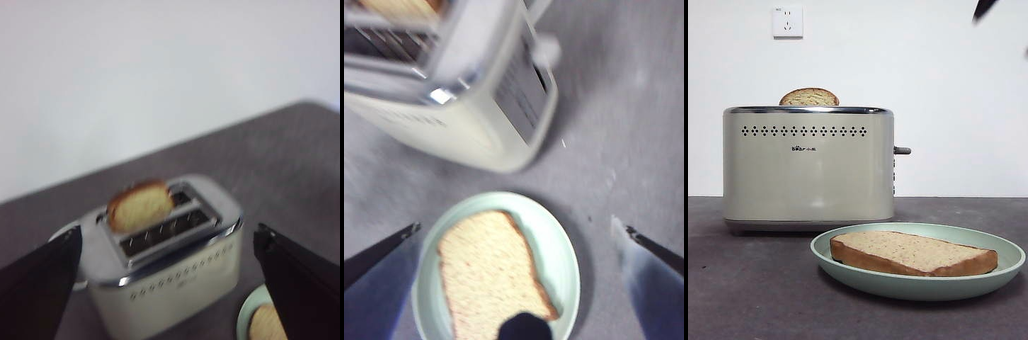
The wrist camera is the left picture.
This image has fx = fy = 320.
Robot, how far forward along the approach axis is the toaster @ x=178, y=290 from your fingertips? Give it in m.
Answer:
Approx. 0.269 m.
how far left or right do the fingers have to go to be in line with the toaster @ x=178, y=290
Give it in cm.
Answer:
My estimate is 1.5 cm to the right.
